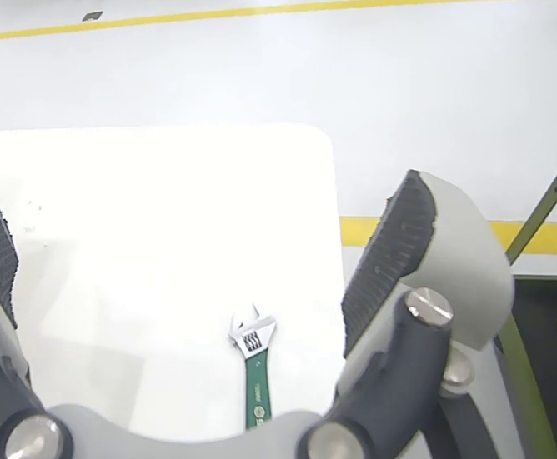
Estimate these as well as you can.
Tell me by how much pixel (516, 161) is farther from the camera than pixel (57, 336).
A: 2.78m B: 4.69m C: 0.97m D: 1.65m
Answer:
C
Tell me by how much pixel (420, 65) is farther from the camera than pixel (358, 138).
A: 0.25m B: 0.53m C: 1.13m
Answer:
A
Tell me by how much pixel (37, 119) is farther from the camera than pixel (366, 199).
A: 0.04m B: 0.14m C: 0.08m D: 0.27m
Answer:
D
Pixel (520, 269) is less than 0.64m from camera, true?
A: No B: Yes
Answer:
A
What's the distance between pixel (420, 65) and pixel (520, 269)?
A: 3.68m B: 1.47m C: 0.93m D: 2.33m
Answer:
C
